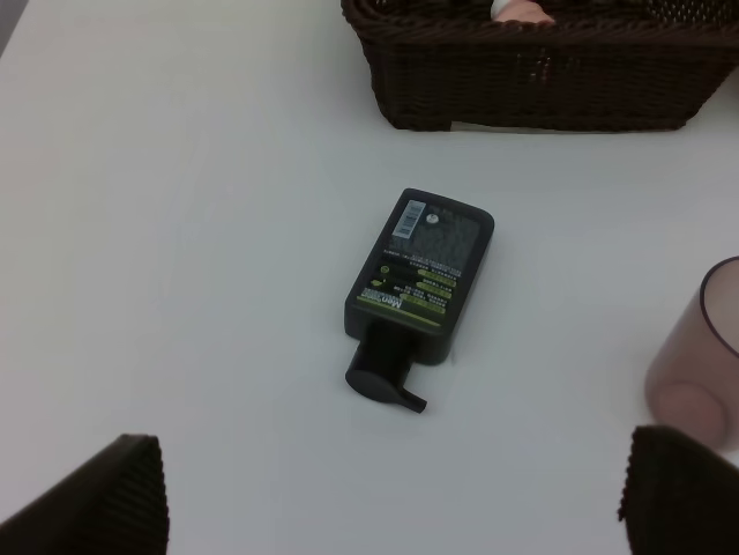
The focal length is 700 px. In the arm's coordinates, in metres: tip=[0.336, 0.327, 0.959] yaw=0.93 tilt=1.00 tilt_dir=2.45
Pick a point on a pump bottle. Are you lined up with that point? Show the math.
Pump bottle: at (424, 276)
Going straight down, the gripper lands: below the picture
Gap right in the picture: about 0.043 m
Gap up in the picture: about 0.188 m
Picture right, in the arm's axes = (cos(yaw), sin(yaw)) = (cos(0.93), sin(0.93)) = (0.598, 0.802)
Picture up, in the arm's axes = (-sin(yaw), cos(yaw)) = (-0.802, 0.598)
Move = gap right * picture right + gap up * picture up = 0.043 * (0.598, 0.802) + 0.188 * (-0.802, 0.598) = (-0.125, 0.147) m
Goal = tip + move = (0.336, 0.327) + (-0.125, 0.147) = (0.211, 0.474) m
Distance to move = sqrt((-0.125)^2 + 0.147^2) = 0.193 m
Lined up (within 0.02 m)? 0.193 >= 0.02, so no
